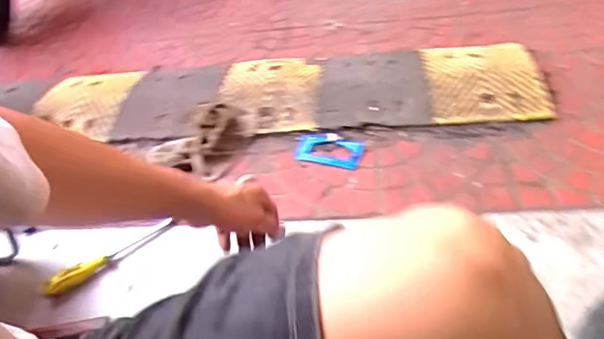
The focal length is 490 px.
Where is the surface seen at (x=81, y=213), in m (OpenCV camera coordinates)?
(-0.227, 0.045, 0.517)

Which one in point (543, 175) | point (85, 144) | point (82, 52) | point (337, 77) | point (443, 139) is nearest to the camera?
point (85, 144)

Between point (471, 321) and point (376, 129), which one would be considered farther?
point (376, 129)

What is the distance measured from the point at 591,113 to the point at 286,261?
91.2 centimetres

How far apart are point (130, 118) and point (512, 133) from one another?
87.8cm

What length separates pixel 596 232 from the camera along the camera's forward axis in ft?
2.602

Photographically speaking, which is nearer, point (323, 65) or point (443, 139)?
point (443, 139)

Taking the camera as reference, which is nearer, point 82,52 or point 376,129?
point 376,129

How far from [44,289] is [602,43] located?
54.55 inches

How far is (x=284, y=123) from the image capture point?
108.6 cm

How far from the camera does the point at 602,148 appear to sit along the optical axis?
0.922 meters

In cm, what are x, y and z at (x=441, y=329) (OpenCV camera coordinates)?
(7.6, 8.7, 26.4)

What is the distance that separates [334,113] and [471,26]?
51.8 centimetres

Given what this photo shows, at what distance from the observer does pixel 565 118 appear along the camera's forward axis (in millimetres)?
990

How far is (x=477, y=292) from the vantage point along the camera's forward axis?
0.259 m

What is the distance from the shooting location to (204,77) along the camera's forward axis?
135.0 cm

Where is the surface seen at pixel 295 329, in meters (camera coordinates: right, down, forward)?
(-0.003, 0.093, 0.288)

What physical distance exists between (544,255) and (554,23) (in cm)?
80.0

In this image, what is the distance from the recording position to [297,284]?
30.2 cm

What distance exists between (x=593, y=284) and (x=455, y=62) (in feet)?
1.934

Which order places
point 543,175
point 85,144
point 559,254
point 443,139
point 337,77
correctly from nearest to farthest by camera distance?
point 85,144
point 559,254
point 543,175
point 443,139
point 337,77

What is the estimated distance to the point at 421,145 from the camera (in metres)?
0.997

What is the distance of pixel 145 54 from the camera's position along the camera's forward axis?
150.9 cm
